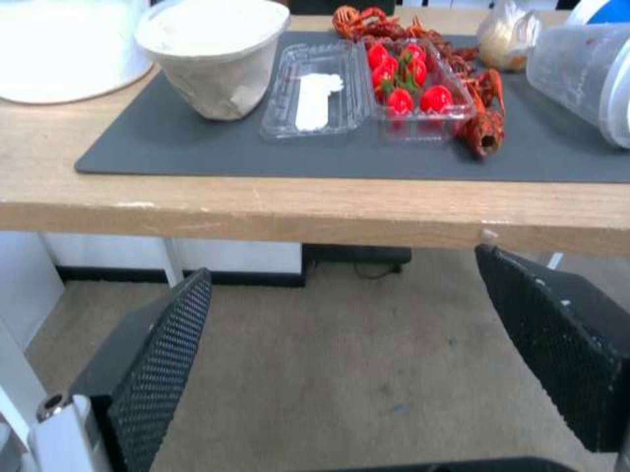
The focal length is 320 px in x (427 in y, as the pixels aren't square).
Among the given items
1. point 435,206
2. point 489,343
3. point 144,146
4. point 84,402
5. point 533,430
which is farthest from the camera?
point 489,343

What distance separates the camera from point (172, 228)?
281mm

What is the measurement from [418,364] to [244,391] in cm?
58.2

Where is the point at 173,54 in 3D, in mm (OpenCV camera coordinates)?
(-120, -118, 272)

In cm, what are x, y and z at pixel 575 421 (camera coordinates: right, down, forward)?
(6.4, 3.4, 7.8)

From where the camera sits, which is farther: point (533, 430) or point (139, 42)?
point (533, 430)

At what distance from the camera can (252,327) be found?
1176 mm

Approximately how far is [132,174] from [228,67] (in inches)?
4.65

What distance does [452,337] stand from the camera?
1152 millimetres

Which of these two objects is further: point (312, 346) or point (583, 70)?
point (312, 346)

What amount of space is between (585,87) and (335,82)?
268 mm

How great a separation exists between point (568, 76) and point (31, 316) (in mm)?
1597

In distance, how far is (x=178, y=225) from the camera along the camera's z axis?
279 mm

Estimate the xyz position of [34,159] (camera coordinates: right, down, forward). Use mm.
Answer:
(-278, -60, 316)

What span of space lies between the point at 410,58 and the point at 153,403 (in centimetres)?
40.0

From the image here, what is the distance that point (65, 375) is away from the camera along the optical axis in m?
1.082

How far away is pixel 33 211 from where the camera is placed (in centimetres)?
28.1

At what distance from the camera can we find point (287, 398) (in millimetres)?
1011

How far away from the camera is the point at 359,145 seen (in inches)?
12.89

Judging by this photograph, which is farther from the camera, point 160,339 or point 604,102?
point 604,102

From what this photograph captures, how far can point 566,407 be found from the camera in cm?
8.1

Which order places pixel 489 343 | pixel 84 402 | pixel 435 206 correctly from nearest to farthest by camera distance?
pixel 84 402
pixel 435 206
pixel 489 343

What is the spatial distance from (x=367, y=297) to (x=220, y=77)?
1.050 meters
